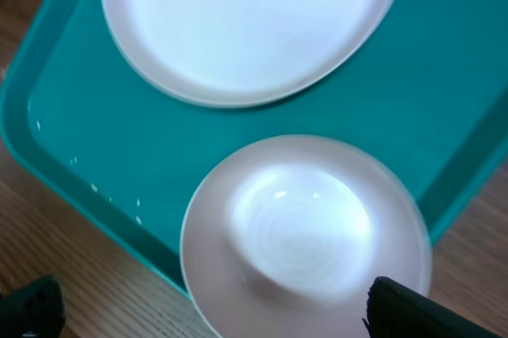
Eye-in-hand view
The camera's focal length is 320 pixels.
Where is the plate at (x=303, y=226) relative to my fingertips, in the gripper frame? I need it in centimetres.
Right by 5.6 centimeters, then down by 4.1 centimeters, then forward by 9.9 centimeters
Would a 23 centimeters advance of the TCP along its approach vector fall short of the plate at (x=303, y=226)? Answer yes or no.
No
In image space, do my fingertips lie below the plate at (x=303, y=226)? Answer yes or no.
Yes
